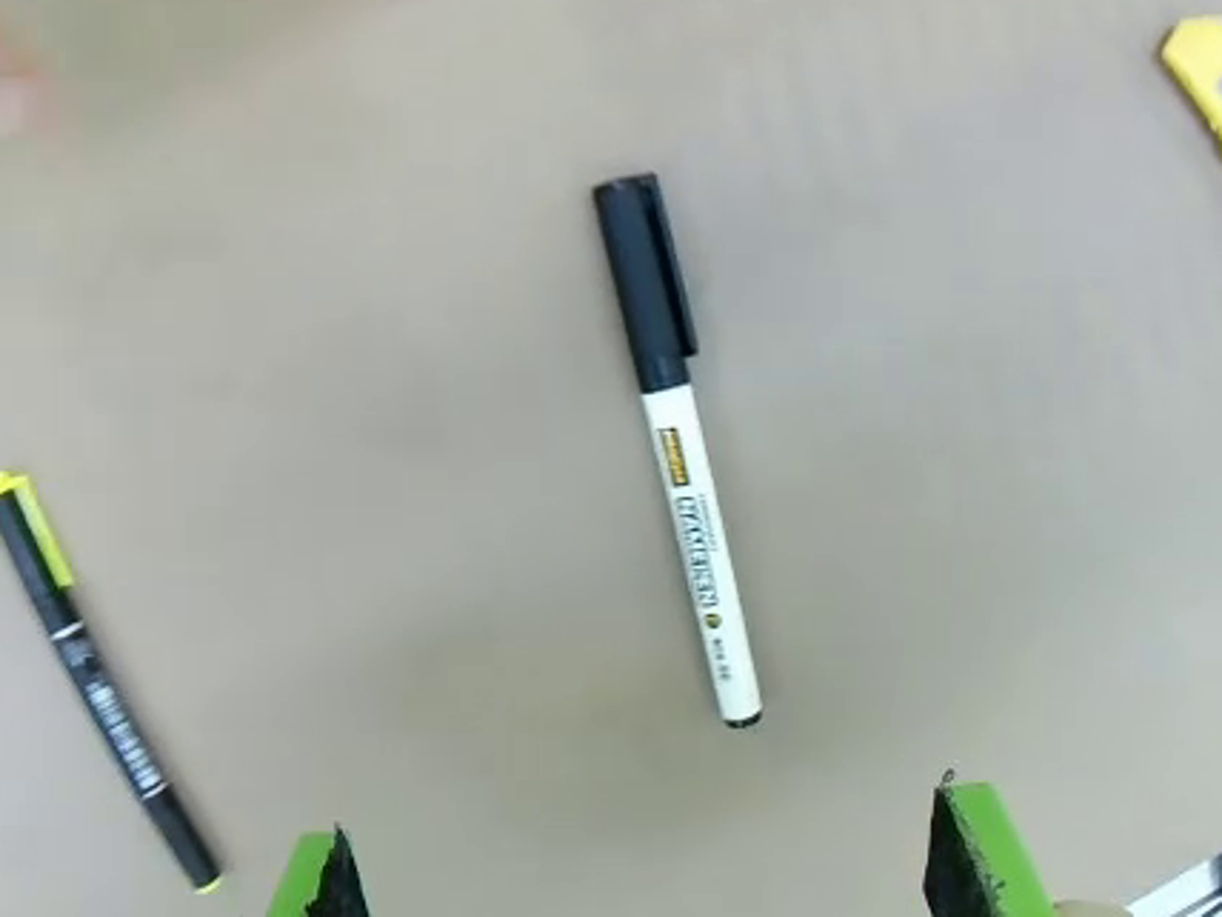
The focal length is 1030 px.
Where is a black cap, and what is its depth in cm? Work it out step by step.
Pixel: (632, 218)
Endpoints: (623, 178), (673, 386)
Span in the image = sqrt((673 - 623)**2 + (386 - 178)**2) = 214 px
True span ~ 5.0 cm
Distance from the camera = focal length * true span / span in the image = 1030 * 5.0 / 214 = 24.1 cm
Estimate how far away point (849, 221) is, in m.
0.236
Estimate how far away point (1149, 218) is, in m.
0.230
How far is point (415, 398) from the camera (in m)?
0.250
